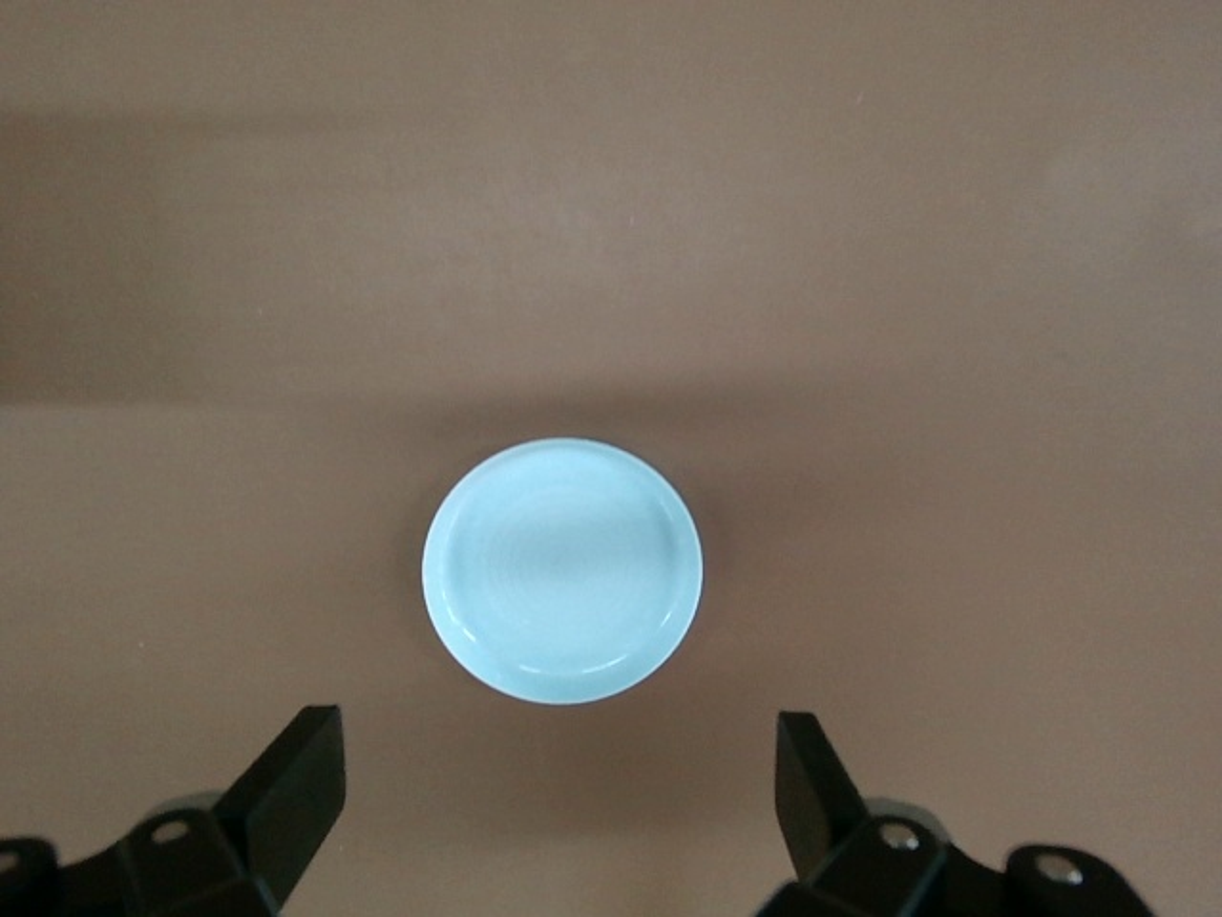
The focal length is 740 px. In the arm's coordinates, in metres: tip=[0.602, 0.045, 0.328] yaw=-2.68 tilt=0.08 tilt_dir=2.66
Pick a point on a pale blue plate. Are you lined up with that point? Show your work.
Pale blue plate: at (562, 553)
Spot straight below the gripper: (572, 465)
Offset right in the picture: about -0.009 m
Offset up in the picture: about -0.060 m
Picture right, in the arm's axes = (cos(yaw), sin(yaw)) = (cos(-2.68), sin(-2.68)) = (-0.895, -0.445)
Picture up, in the arm's axes = (-sin(yaw), cos(yaw)) = (0.445, -0.895)
Move = offset right * picture right + offset up * picture up = -0.009 * (-0.895, -0.445) + (-0.060) * (0.445, -0.895) = (-0.019, 0.058) m
Target = tip + move = (0.602, 0.045) + (-0.019, 0.058) = (0.583, 0.103) m
Distance to move = sqrt((-0.019)^2 + 0.058^2) = 0.061 m
Lined up (within 0.02 m)? 0.061 >= 0.02, so no
